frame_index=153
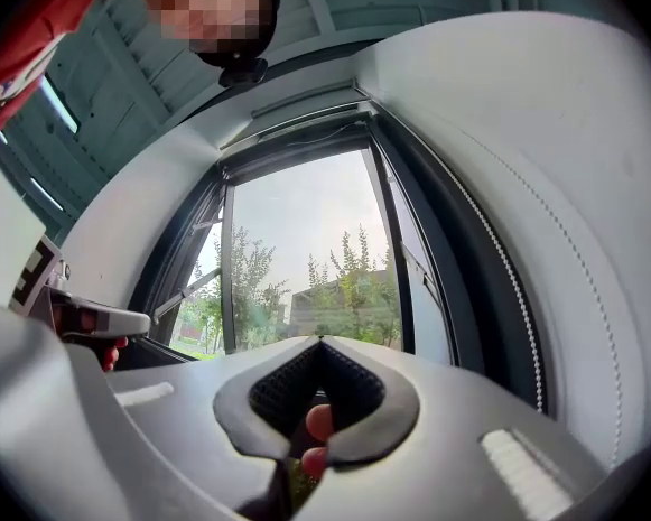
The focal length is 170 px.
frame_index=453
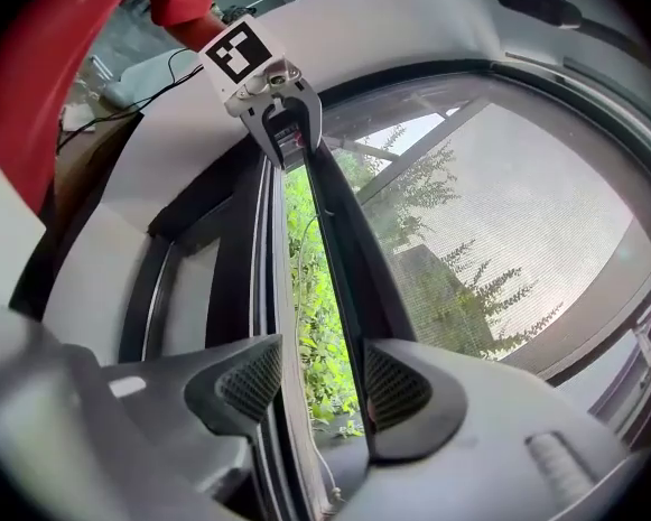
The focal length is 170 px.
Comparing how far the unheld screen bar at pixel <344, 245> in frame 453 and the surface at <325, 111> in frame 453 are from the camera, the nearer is the unheld screen bar at pixel <344, 245> in frame 453.
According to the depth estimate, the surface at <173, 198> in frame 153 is 17.7 inches from the camera.
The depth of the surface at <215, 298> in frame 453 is 7.1 inches.
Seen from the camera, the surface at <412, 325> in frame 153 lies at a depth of 17.2 inches.
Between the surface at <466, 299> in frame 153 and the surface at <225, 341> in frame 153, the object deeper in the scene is the surface at <225, 341> in frame 153.
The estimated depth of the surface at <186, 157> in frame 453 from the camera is 14.0 inches.
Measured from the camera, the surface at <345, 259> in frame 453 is 4.8 inches away.
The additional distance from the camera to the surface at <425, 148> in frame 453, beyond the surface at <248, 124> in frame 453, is 10.3 inches.
